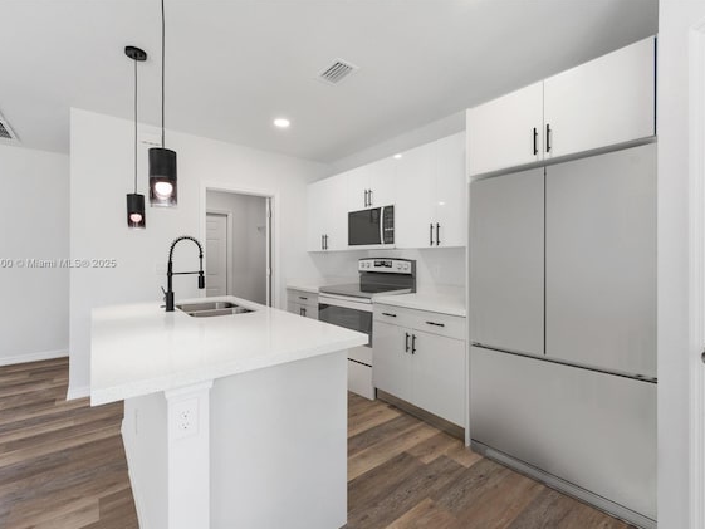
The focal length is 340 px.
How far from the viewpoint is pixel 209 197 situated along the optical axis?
19.0 ft

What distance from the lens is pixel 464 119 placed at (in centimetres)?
300

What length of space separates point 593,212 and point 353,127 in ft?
7.84

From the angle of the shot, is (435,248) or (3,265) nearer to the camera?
(435,248)

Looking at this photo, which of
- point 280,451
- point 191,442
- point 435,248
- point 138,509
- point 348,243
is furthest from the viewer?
point 348,243

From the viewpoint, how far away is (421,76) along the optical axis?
244 centimetres

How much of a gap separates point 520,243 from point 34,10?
294 cm

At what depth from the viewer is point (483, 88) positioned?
2.60m

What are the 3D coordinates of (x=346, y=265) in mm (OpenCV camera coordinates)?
(-83, 14, 4611)

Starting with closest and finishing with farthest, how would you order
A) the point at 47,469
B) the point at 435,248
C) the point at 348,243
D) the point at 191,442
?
the point at 191,442 → the point at 47,469 → the point at 435,248 → the point at 348,243

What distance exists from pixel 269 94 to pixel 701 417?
3117 mm

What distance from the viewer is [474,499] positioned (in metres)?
1.78

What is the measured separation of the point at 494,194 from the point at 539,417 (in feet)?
4.40

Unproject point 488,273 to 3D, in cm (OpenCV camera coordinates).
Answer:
(87, 5, 214)

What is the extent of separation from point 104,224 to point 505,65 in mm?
3611

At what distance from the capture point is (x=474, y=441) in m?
2.24

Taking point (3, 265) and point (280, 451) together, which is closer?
point (280, 451)

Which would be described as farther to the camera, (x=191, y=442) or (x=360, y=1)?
(x=360, y=1)

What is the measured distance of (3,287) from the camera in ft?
13.7

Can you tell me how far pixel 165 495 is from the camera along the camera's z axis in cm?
108

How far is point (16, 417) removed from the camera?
110 inches

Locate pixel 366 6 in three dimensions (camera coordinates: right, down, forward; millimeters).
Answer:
(73, -1349, 1762)

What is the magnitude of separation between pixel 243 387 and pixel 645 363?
177cm
